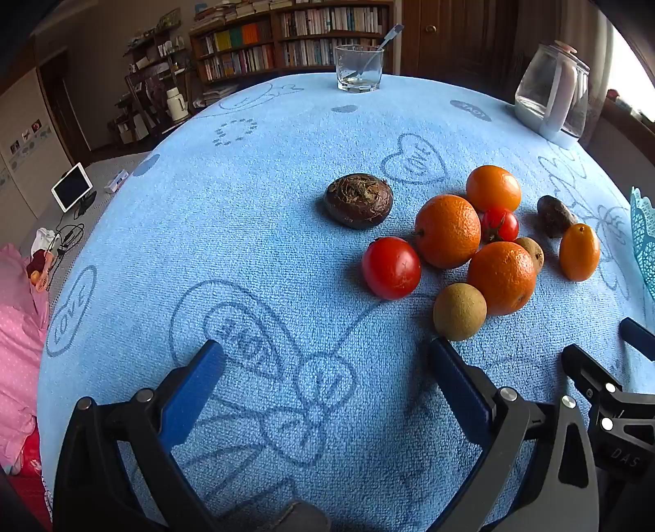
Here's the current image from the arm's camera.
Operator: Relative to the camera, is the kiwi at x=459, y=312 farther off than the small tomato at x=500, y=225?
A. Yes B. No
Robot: B.
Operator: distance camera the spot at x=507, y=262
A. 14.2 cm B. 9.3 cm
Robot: B.
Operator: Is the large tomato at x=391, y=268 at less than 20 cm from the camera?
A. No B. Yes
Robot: B.
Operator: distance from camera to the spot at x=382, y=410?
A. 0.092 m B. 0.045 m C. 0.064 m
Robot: A.
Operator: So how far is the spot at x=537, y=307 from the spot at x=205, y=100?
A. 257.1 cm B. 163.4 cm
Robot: A.
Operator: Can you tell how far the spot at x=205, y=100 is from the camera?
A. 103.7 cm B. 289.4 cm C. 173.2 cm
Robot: C.
